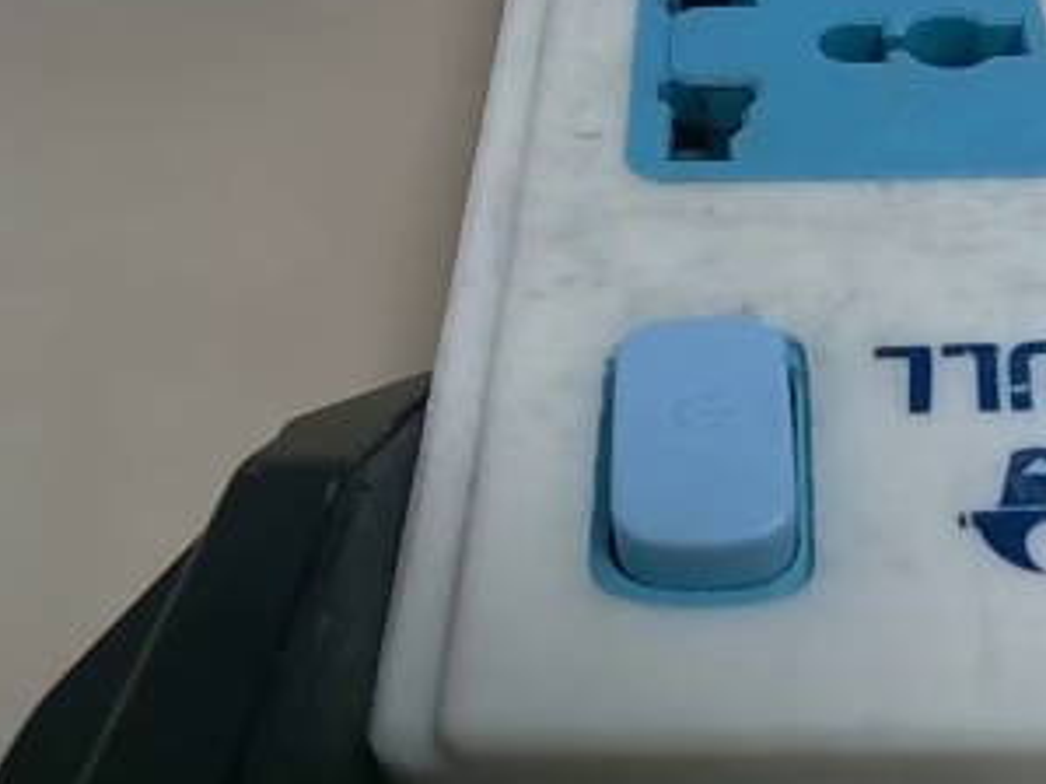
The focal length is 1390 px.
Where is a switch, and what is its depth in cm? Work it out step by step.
Location: (701, 498)
Edges: (610, 455), (795, 455)
Span in the image = 795 − 610 = 185 px
Real span ≈ 1.0 cm
Distance = focal length × real span / span in the image = 1390 × 1.0 / 185 = 7.5 cm
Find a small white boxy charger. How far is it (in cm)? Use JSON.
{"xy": [879, 586], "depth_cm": 7.5}
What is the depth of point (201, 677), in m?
0.07
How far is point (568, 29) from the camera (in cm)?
11.1
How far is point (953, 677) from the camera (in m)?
0.07
